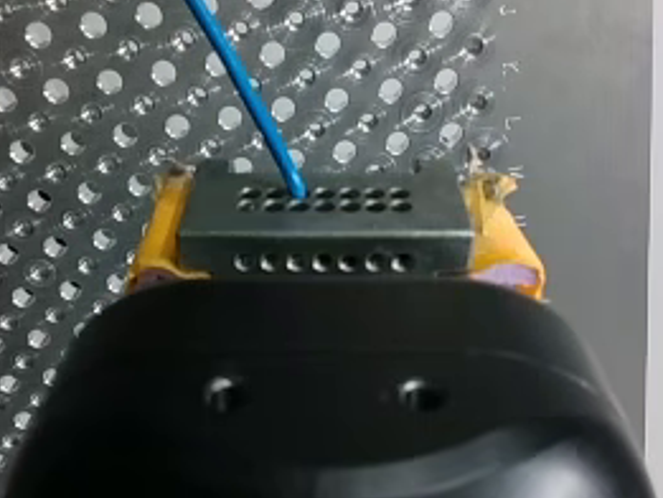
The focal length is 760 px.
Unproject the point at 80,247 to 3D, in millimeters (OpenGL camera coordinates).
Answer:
(-101, 1, -302)

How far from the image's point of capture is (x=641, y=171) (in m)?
0.295

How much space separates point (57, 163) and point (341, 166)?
0.109 meters

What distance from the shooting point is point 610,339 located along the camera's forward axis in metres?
0.328

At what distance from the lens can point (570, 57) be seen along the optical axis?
0.275m

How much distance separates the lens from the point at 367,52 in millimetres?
272

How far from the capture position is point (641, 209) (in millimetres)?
302

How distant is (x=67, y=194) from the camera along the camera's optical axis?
0.292 meters

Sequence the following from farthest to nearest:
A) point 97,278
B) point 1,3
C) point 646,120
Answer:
point 97,278 → point 646,120 → point 1,3

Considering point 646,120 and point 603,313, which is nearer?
point 646,120

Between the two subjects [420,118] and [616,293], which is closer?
[420,118]

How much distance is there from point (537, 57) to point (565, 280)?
0.093 metres

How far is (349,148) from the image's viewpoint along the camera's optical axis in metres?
0.288

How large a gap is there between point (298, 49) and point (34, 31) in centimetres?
9.4

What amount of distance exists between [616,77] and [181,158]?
16.2cm

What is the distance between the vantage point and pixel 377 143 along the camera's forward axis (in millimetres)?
287

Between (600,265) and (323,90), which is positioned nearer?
(323,90)

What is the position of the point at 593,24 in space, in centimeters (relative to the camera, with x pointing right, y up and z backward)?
(9.1, 7.9, -27.1)

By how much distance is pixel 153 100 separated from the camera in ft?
0.911

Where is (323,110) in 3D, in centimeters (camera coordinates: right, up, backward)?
(-0.3, 5.1, -28.1)

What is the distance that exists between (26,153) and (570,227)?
0.701 feet

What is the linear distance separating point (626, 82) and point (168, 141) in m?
0.169

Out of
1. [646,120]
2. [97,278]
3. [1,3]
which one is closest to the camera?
[1,3]
